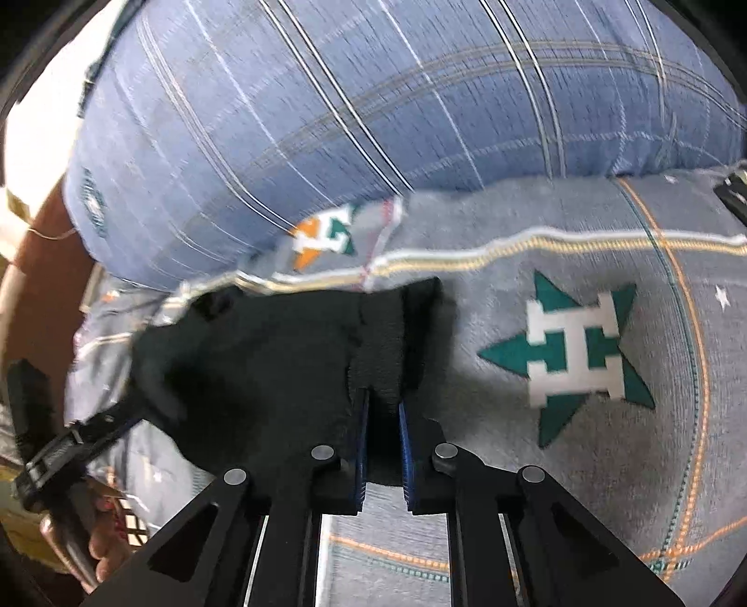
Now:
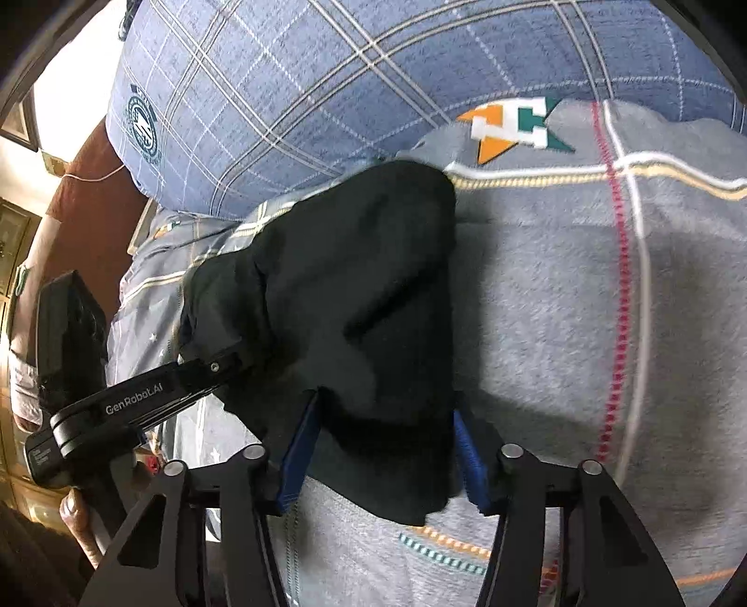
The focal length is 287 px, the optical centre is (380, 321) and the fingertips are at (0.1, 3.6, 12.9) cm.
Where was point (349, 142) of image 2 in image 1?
[234, 244]
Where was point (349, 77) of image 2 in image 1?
[225, 202]
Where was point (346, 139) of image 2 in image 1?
[232, 242]
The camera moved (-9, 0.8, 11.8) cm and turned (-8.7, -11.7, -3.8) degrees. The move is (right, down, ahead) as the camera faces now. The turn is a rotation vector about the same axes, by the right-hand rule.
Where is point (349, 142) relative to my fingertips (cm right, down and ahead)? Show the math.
Same point in image 1: (234, 244)
Lens distortion: too large to triangulate
Estimated depth ≈ 25.2 cm
Right of the camera ≈ -3.2 cm
Down from the camera ≈ -18.4 cm
Offset = (right, down, depth) − fingertips = (-3.2, -18.4, 25.2) − (0.1, 3.6, 12.9) = (-3.3, -22.0, 12.3) cm
Would closing now pinch that exact spot? no
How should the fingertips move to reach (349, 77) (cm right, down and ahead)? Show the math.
Same point in image 1: (225, 202)
Lens distortion: too large to triangulate
Estimated depth ≈ 17.7 cm
Right of the camera ≈ -2.6 cm
Down from the camera ≈ -20.7 cm
Offset = (right, down, depth) − fingertips = (-2.6, -20.7, 17.7) − (0.1, 3.6, 12.9) = (-2.7, -24.3, 4.8) cm
Would closing now pinch that exact spot? no
